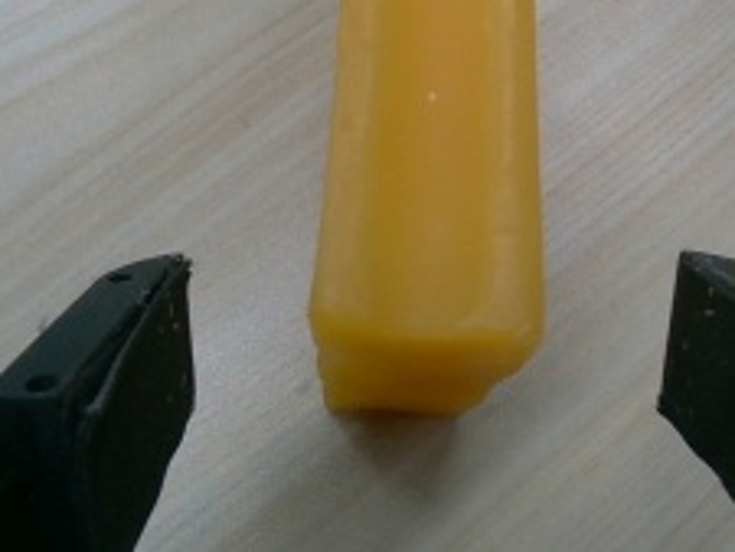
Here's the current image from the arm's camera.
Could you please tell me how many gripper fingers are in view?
Two gripper fingers
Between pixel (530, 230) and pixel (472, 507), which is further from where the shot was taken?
pixel (472, 507)
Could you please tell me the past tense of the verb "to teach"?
Taught
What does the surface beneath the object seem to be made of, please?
Wood or wood-effect laminate
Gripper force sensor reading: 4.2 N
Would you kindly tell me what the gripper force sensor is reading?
The gripper force sensor is reading 4.2 N.
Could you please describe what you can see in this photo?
A long, yellow-orange block with a smooth, slightly waxy look lies on a pale surface with a wood-grain pattern. Dark gripper fingers are visible at the left and right edges, open on either side of the block.
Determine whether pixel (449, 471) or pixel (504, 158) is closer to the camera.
pixel (504, 158)
